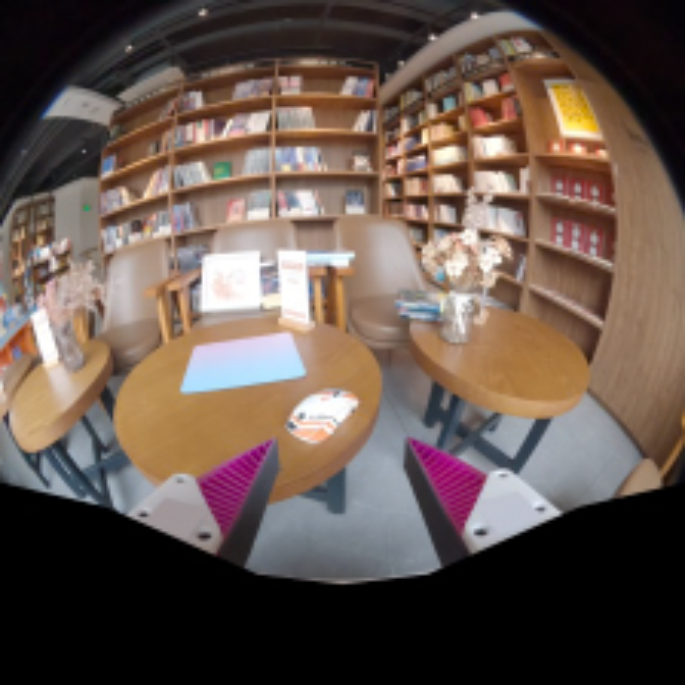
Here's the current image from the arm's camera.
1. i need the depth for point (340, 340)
65.3 cm
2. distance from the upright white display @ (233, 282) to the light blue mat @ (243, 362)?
73.6 cm
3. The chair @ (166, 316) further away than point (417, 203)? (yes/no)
No
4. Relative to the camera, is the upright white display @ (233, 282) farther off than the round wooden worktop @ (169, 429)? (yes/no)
Yes
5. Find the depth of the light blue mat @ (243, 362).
55.5 cm
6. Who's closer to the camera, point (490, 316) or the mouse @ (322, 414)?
The mouse @ (322, 414)
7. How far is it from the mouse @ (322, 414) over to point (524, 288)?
195.0 cm
